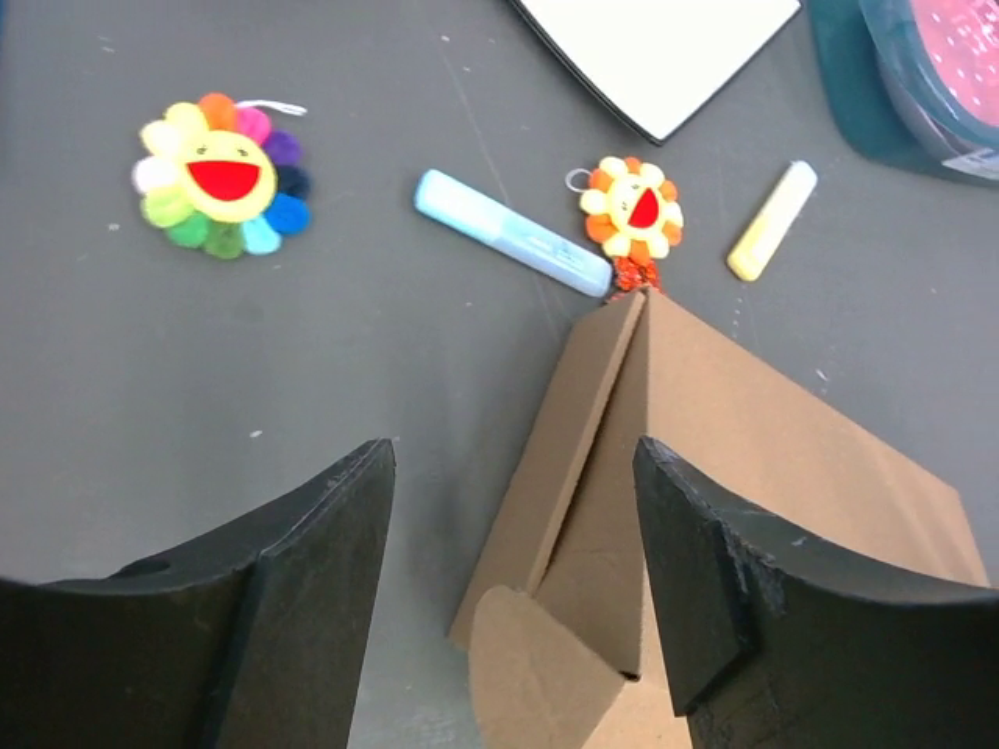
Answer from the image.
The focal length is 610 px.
Grasp planning: width of the blue marker near <442, 198>?
A. 21 millimeters
B. 10 millimeters
A

Whats the length of the blue marker near <442, 198>
A. 118 millimeters
B. 65 millimeters
C. 19 millimeters
D. 35 millimeters
A

Which is the far one, the yellow marker near <760, 241> or the cardboard near <723, 420>?
A. the cardboard
B. the yellow marker
B

Report the depth value at the blue marker near <442, 198>.
A. 158 millimeters
B. 308 millimeters
C. 81 millimeters
B

